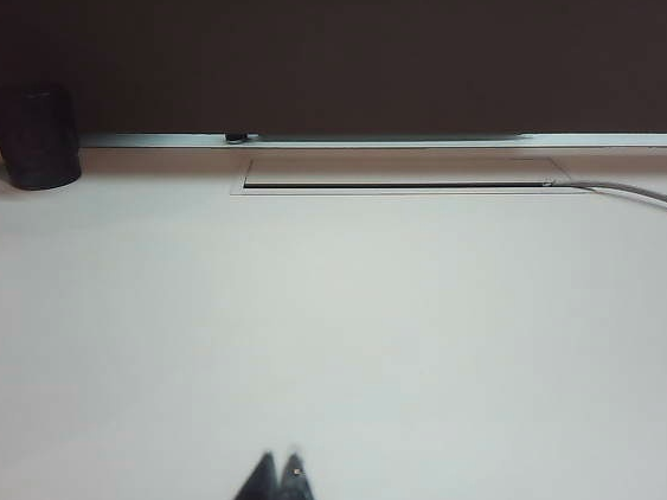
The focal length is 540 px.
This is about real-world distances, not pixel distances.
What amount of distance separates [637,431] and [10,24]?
27.37 inches

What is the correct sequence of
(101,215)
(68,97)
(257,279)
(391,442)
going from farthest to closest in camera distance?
(68,97), (101,215), (257,279), (391,442)

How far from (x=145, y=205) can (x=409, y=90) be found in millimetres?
334

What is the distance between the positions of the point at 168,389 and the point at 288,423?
75 mm

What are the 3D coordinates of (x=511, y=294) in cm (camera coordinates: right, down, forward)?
(13.9, 3.5, 42.1)

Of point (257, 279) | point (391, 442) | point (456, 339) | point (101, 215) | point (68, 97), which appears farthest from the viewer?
point (68, 97)

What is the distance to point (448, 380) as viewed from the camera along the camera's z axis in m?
0.330

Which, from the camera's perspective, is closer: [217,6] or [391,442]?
[391,442]

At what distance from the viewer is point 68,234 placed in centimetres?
47.3

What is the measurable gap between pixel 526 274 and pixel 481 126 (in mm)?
285

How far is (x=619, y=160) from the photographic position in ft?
2.311

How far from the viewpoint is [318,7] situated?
59.4cm

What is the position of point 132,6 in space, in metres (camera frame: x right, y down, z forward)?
(-0.217, -0.262, 0.589)

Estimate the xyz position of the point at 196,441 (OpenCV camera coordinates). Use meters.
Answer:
(-0.071, 0.099, 0.278)

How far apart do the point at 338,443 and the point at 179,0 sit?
508 mm

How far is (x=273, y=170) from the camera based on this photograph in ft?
2.083

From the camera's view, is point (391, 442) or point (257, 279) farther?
point (257, 279)

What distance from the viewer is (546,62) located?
2.074 feet

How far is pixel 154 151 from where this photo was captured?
0.677 metres

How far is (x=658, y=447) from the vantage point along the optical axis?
290 millimetres

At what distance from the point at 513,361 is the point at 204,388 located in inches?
7.70

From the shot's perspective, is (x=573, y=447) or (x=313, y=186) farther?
(x=313, y=186)

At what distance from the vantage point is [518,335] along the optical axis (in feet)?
1.227
